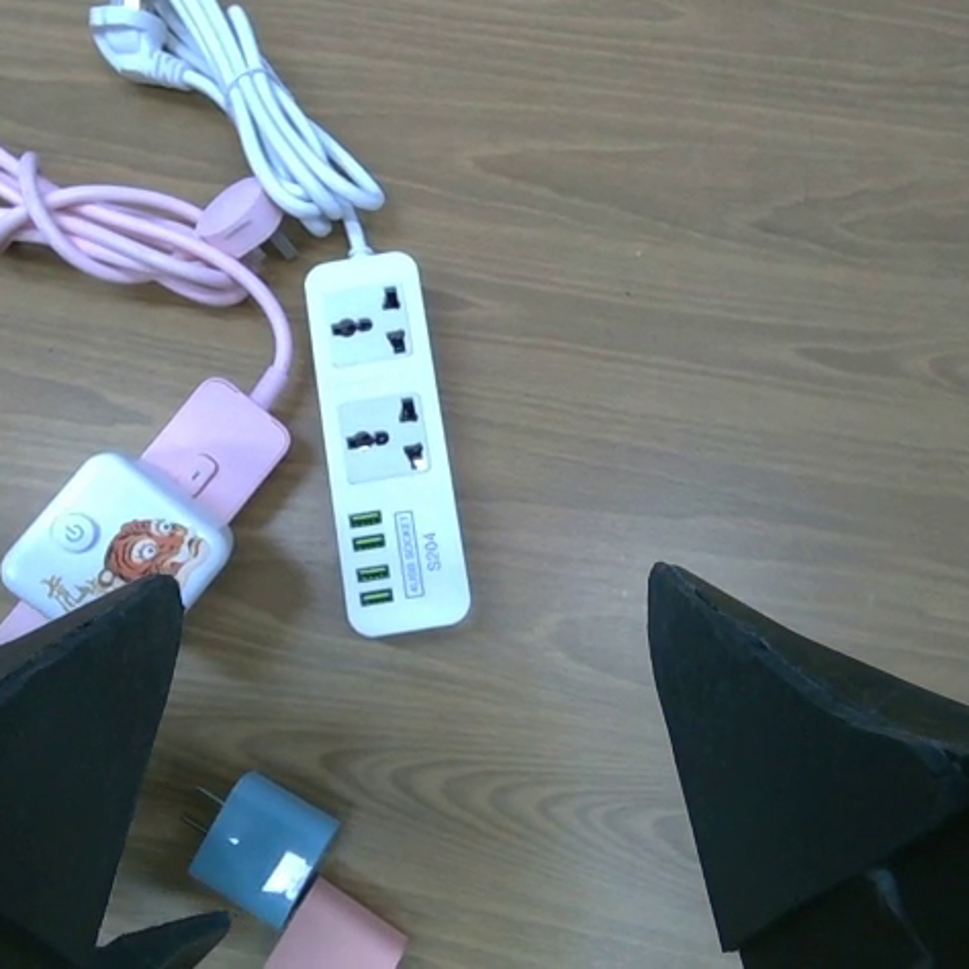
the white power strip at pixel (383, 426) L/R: left
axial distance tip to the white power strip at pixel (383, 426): 6 inches
